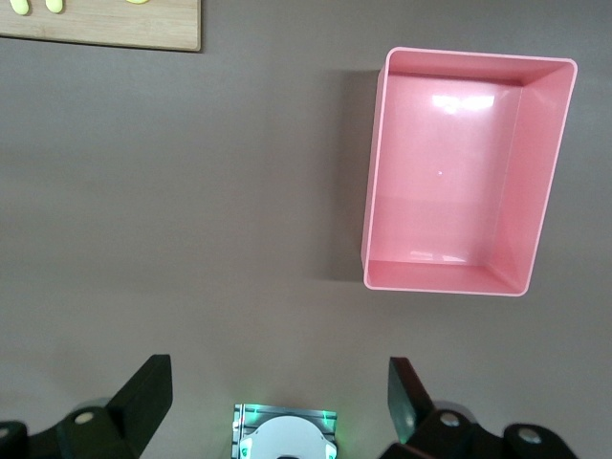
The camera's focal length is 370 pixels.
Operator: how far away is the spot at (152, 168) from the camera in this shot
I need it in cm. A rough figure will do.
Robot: Roughly 58 centimeters from the viewpoint.
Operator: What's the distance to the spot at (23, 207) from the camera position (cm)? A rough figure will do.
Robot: Approximately 60 centimeters.
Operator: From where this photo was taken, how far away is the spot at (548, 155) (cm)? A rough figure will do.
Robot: Around 49 centimeters.
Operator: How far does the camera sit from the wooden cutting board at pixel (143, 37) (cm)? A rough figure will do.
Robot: It's roughly 53 centimeters from the lens.
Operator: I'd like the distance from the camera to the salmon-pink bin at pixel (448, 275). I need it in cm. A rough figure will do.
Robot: The salmon-pink bin at pixel (448, 275) sits about 58 centimeters away.
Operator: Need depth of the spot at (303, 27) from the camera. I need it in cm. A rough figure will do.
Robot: The camera is 54 centimeters from the spot at (303, 27).
